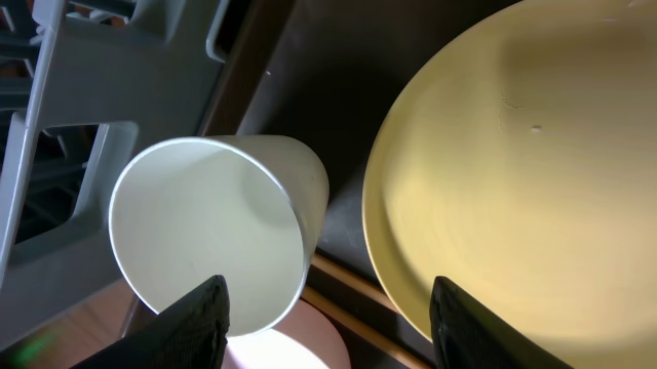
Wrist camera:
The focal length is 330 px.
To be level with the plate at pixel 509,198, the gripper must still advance 78 mm.
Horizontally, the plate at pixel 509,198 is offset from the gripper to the right.
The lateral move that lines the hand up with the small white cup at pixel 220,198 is 55 mm to the left.
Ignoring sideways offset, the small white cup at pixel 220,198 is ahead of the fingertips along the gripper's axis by 82 mm.
